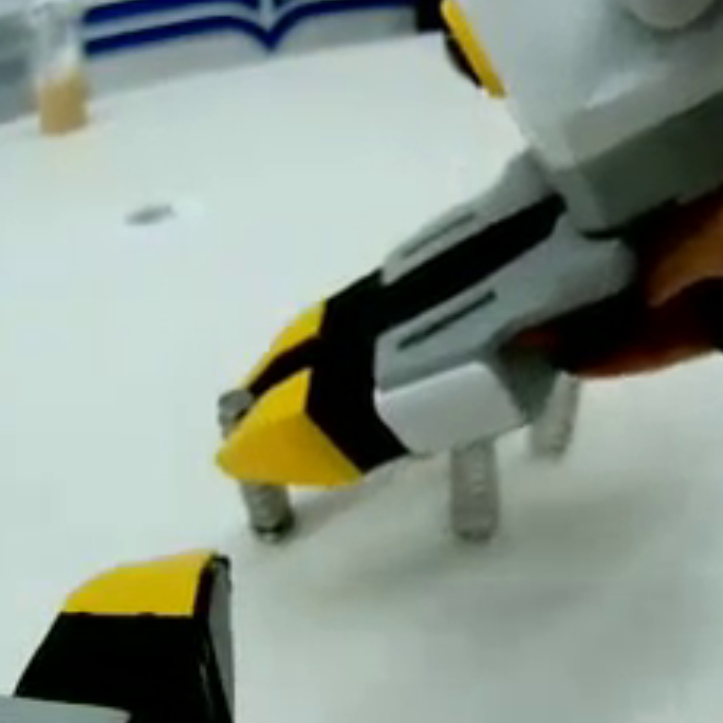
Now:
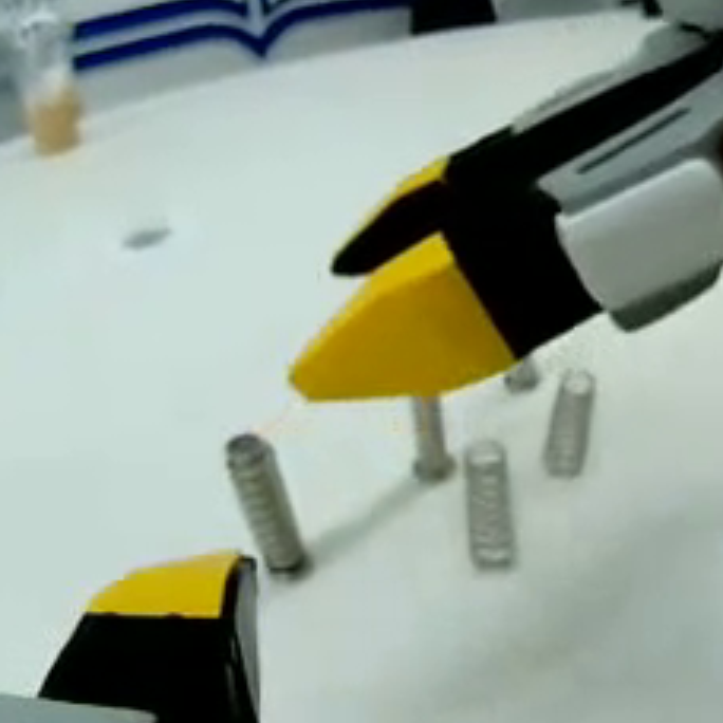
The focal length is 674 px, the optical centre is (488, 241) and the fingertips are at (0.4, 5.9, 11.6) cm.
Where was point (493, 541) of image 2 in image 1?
[476, 514]
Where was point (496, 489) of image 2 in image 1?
[481, 465]
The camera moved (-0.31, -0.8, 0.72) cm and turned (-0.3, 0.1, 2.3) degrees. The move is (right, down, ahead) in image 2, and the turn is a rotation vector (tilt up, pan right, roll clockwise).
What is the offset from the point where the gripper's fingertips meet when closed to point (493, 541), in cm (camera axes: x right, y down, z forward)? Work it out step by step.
In image 1: (476, 514)
Lens distortion: too large to triangulate
Depth by eye ≈ 20.8 cm
Right of the camera ≈ 0.2 cm
Down from the camera ≈ 10.0 cm
From the fingertips = (right, down, depth) − fingertips = (0.2, 10.0, 20.8) − (0.4, 5.9, 11.6) = (-0.2, 4.1, 9.2) cm
If I closed now, would that point be between the fingertips? no
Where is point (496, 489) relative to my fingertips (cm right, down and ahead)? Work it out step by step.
In image 1: (481, 465)
Lens distortion: too large to triangulate
Depth by eye ≈ 22.9 cm
Right of the camera ≈ 0.3 cm
Down from the camera ≈ 8.9 cm
From the fingertips = (right, down, depth) − fingertips = (0.3, 8.9, 22.9) − (0.4, 5.9, 11.6) = (-0.1, 3.0, 11.3) cm
If I closed now, would that point be between the fingertips? no
